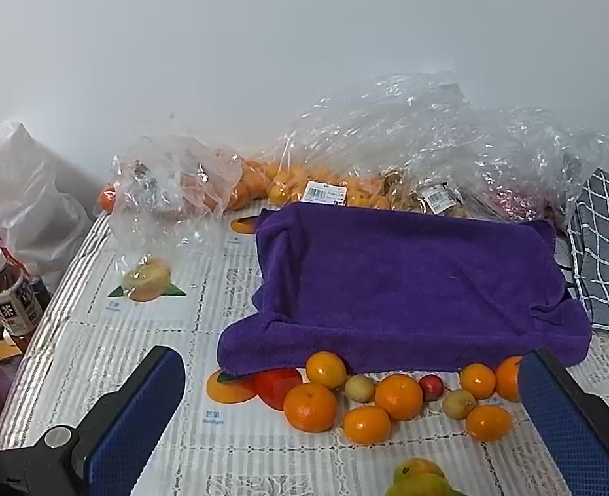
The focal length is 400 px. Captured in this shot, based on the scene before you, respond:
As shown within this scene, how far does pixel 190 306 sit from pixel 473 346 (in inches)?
10.95

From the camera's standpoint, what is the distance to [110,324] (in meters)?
0.374

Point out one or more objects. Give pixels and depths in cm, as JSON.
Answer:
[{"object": "oranges", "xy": [399, 398], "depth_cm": 29.6}, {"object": "purple towel", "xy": [406, 286], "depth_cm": 43.5}]

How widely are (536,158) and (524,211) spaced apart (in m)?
0.080

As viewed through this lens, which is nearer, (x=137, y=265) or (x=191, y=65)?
(x=137, y=265)

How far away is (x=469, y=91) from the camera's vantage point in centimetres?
57.1

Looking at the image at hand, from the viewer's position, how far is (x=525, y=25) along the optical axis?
50.1 cm

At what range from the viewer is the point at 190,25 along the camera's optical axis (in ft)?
1.662

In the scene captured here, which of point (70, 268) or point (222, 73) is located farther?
point (222, 73)

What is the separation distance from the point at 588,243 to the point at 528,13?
377 mm

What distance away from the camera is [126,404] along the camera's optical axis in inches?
3.17

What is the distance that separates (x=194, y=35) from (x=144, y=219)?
28.7 centimetres

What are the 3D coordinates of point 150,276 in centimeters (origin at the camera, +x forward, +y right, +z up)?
(42.8, -17.3, -3.3)

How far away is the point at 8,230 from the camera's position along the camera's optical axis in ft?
1.538

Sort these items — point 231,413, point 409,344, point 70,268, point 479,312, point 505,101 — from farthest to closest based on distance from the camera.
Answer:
point 505,101 > point 70,268 > point 479,312 > point 409,344 > point 231,413

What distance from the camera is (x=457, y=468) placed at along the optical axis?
0.269 meters

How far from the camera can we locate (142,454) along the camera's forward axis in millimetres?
82

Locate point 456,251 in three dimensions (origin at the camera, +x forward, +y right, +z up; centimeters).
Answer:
(48.7, 19.2, -0.5)
